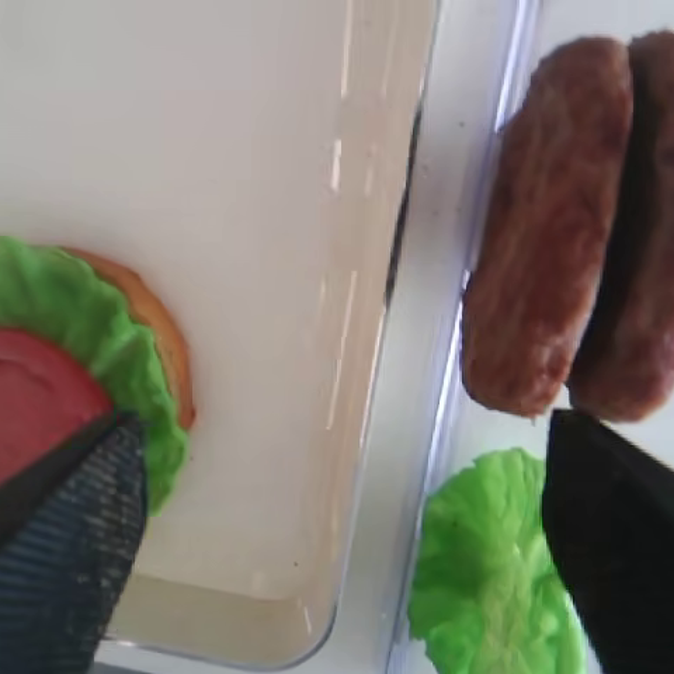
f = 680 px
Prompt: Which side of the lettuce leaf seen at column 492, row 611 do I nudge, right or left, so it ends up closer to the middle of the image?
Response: Right

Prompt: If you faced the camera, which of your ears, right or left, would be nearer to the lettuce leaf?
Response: Left

